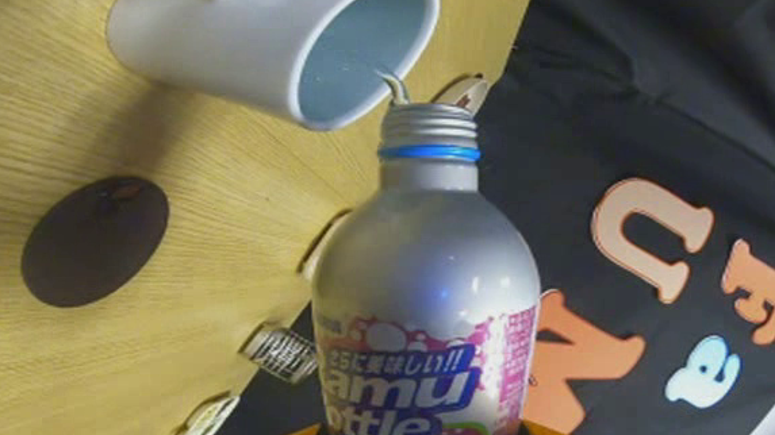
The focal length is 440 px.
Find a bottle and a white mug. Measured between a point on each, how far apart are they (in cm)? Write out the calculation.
Bottle: pixel (426, 273), depth ≈ 10.1 cm
White mug: pixel (257, 23), depth ≈ 9.9 cm
Gap in the image plane ≈ 9.2 cm
Depth gap = 10.1 - 9.9 = 0.2 cm
Distance = √(gap in the image plane² + depth gap²) = √(9.2² + 0.2²) = 9.2 cm
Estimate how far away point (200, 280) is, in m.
0.35
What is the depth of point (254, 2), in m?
0.10
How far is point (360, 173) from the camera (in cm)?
53.1
